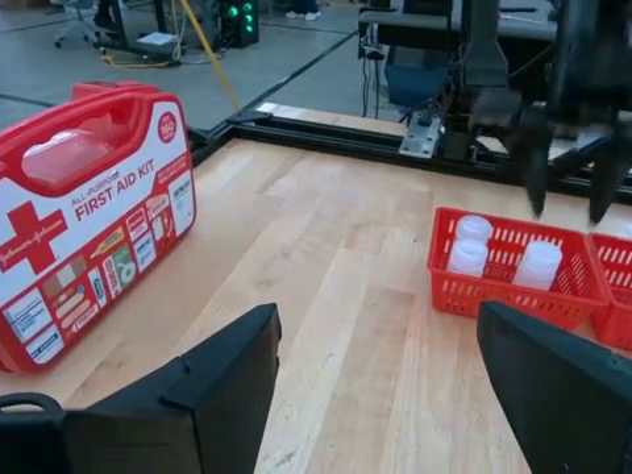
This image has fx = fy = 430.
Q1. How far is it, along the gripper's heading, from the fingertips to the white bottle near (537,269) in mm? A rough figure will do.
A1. 265 millimeters in the pointing direction.

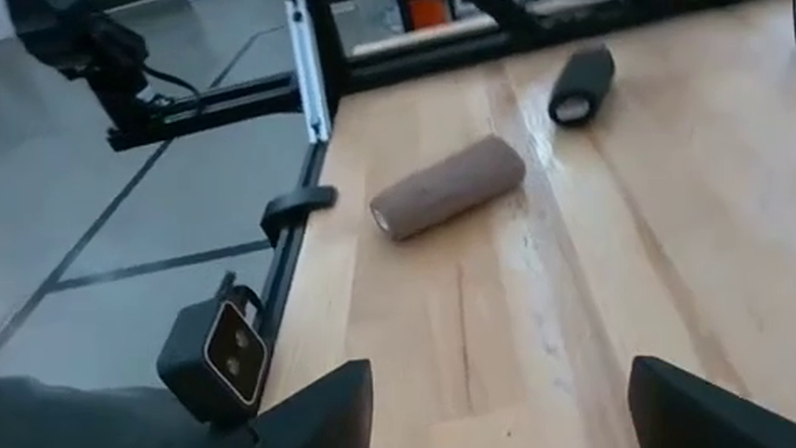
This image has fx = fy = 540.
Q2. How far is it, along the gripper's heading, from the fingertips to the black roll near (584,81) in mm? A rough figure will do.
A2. 372 millimeters in the pointing direction.

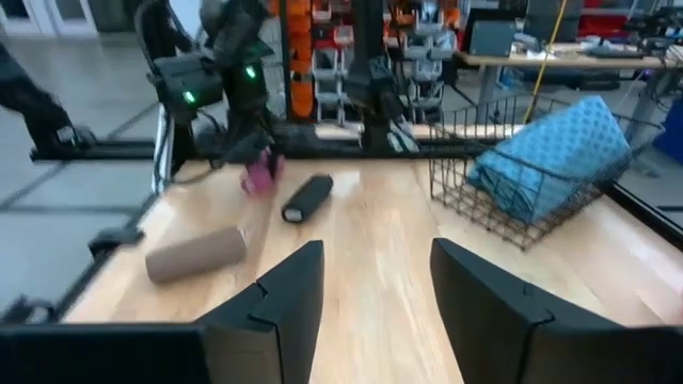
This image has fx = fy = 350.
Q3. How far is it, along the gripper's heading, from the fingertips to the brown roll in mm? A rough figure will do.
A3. 244 millimeters in the pointing direction.

